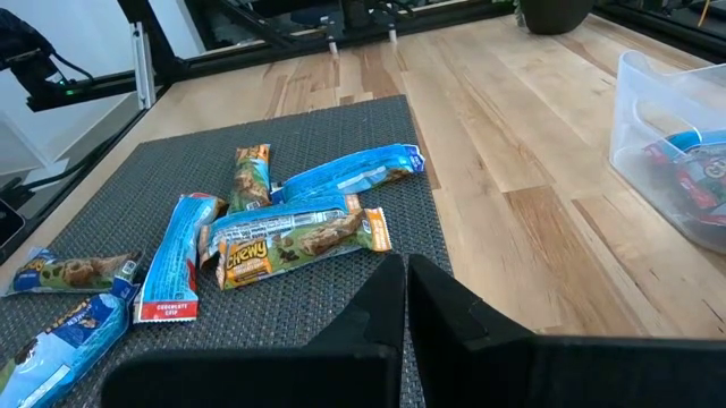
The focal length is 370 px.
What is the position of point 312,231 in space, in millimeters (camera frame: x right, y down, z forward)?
(-36, 18, 262)

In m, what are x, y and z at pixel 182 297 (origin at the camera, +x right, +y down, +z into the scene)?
(-0.119, 0.060, 0.242)

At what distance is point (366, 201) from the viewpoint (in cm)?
30.7

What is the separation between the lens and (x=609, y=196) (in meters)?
0.264

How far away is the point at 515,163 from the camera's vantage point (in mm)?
313

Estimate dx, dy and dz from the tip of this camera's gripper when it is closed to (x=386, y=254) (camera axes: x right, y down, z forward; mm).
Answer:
(5, 15, 147)

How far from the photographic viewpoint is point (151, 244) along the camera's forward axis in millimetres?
310

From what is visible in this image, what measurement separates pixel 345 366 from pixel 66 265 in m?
0.321

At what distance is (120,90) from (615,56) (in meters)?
0.756

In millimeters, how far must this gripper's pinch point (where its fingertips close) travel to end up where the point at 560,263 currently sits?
162

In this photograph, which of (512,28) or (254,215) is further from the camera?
(512,28)

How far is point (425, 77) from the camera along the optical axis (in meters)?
0.490

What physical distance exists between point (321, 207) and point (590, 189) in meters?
0.199

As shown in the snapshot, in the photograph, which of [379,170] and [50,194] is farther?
[50,194]

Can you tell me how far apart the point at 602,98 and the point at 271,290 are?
0.370 meters

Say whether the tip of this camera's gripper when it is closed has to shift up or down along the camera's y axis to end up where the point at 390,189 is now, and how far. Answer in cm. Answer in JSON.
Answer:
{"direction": "up", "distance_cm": 3.2}

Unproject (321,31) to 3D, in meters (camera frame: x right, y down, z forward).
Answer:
(-0.078, -0.322, 0.682)

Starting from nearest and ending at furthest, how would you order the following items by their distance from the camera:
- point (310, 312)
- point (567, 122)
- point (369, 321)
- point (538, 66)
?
1. point (369, 321)
2. point (310, 312)
3. point (567, 122)
4. point (538, 66)

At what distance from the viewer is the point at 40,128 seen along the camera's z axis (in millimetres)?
2014

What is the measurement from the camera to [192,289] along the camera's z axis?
250 mm

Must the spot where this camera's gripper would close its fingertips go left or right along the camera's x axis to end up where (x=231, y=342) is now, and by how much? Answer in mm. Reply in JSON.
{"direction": "left", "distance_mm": 90}

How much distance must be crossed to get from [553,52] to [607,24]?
0.126 meters

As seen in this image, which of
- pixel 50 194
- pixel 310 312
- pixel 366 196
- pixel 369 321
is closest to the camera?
pixel 369 321

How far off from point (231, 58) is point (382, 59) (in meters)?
0.281

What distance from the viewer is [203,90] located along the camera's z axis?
23.83 inches

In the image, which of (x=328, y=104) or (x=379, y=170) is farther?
(x=328, y=104)

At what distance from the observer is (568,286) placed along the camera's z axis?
0.214 m
